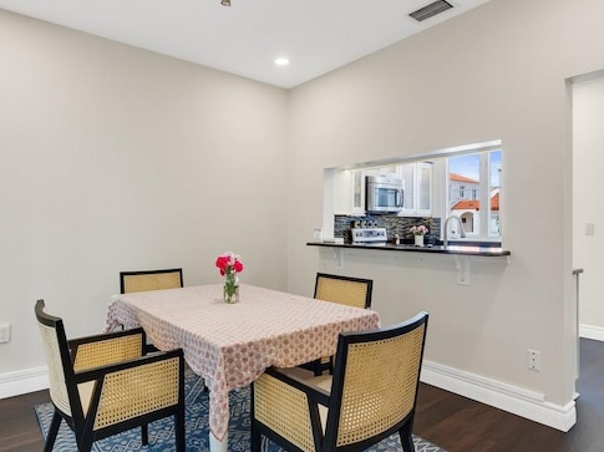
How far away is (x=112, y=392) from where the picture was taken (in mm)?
1637

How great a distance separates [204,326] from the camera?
1891 mm

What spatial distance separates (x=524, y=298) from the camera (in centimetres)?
273

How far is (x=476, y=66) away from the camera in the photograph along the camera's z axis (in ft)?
9.70

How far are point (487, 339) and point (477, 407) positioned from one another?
466 mm

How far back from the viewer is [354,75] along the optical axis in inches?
150

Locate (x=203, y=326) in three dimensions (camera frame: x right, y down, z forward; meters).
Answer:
(-0.48, 0.48, 1.89)

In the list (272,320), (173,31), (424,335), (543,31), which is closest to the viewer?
(424,335)

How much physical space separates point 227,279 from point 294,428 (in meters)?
1.10

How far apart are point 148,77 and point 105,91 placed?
422 millimetres

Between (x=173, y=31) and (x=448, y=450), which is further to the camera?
(x=173, y=31)

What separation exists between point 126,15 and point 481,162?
11.9ft

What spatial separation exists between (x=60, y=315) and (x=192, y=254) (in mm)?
1203

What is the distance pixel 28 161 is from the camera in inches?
112

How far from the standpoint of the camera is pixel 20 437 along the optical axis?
2.24 meters

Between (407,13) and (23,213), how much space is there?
3.19m

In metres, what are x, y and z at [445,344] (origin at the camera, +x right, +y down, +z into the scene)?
(1.09, 0.91, 3.17)

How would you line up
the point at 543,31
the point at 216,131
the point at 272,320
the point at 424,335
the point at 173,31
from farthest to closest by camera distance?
the point at 216,131, the point at 173,31, the point at 543,31, the point at 272,320, the point at 424,335

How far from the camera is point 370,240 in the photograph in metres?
4.27

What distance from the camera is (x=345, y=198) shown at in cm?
433

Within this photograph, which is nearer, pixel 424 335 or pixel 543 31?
pixel 424 335

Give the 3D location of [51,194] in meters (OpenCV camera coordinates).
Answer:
(-1.94, -0.24, 2.94)

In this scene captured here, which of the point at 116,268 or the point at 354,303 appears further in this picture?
the point at 116,268
